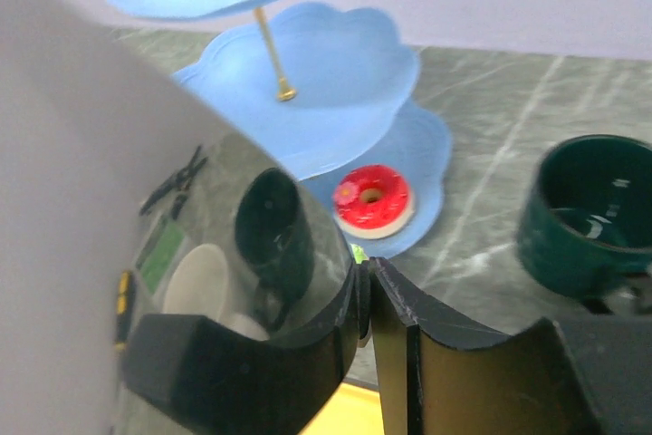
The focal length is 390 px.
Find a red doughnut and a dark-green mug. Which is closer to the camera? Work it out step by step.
Red doughnut: at (374, 194), depth ≈ 34.1 cm
Dark-green mug: at (614, 203), depth ≈ 27.8 cm
Compare the depths: 27.8 < 34.1
Closer: dark-green mug
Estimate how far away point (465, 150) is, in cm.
38.0
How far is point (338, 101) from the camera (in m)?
0.295
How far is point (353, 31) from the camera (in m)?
0.325
